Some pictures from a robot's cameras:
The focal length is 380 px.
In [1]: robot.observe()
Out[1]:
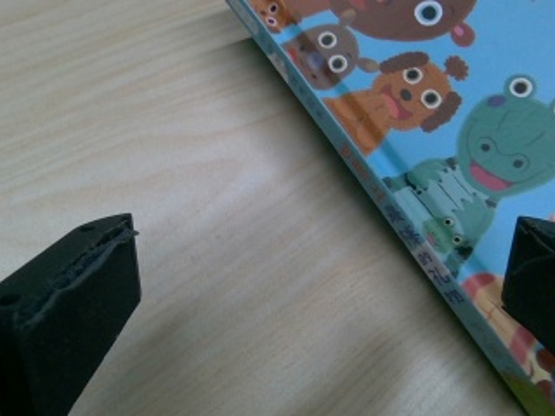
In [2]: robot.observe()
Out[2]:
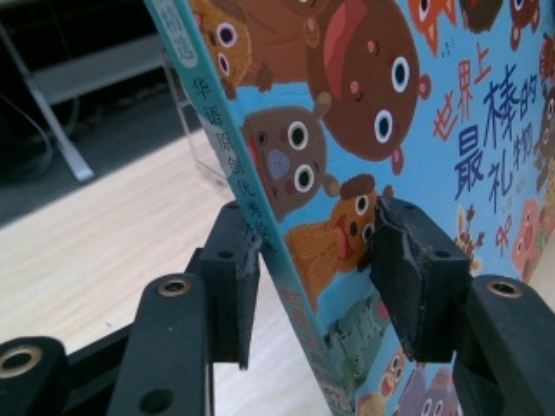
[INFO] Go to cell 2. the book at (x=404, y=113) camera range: 10.9 cm
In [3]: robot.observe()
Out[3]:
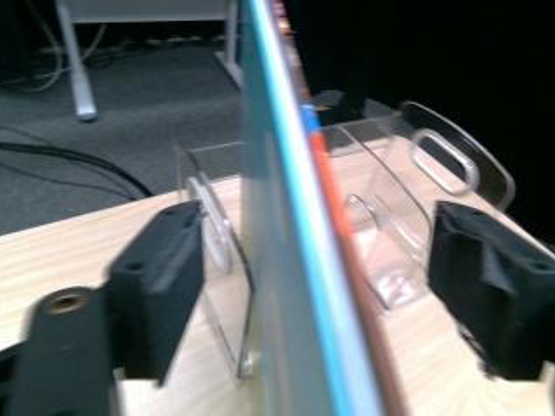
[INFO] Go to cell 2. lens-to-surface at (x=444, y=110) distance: 13.3 cm
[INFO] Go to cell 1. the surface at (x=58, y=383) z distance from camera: 6.3 cm
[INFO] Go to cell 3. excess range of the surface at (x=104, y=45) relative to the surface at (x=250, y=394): 181.7 cm
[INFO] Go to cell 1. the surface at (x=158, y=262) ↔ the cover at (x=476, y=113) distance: 10.7 cm
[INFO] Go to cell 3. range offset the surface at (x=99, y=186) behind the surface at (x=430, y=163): 99.4 cm
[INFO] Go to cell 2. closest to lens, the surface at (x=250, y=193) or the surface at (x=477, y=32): the surface at (x=250, y=193)
